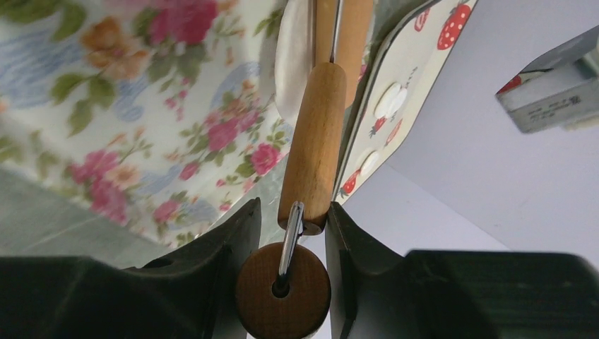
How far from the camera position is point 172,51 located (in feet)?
0.428

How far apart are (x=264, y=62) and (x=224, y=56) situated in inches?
1.27

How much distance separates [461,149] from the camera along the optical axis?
2.058ft

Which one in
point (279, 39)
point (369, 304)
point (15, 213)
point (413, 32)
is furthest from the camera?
point (413, 32)

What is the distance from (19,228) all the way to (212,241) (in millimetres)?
102

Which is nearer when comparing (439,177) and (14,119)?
(14,119)

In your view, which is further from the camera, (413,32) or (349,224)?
(413,32)

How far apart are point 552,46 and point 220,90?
502 mm

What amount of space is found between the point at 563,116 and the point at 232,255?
13.9 cm

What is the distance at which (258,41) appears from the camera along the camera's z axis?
0.167 metres

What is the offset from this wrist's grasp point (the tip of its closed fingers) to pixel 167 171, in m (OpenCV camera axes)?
(-0.073, -0.017, 0.025)

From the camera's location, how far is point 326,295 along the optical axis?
9.2cm

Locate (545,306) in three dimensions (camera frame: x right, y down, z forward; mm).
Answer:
(24, 14, 30)

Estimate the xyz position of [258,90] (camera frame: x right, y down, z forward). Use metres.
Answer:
(-0.030, -0.049, 0.194)

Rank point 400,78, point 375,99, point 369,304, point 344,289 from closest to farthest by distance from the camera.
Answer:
point 369,304, point 344,289, point 375,99, point 400,78

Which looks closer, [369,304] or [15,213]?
[369,304]

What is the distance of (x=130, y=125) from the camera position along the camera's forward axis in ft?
0.449

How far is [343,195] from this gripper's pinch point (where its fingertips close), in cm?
41.7

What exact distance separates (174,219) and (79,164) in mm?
87

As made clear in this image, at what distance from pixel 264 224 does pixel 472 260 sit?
33.8 centimetres

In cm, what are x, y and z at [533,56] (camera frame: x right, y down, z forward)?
(34.6, -16.9, 45.8)

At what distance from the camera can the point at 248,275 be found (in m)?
0.094

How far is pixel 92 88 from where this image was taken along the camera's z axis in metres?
0.115

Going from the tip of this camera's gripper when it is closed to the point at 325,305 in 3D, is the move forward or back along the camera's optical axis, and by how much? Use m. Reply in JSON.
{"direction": "back", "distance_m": 0.059}

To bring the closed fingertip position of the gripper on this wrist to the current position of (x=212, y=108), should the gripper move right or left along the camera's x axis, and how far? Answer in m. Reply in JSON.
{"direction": "left", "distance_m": 0.046}

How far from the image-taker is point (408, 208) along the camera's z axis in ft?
2.369

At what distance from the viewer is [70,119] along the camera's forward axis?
0.380ft
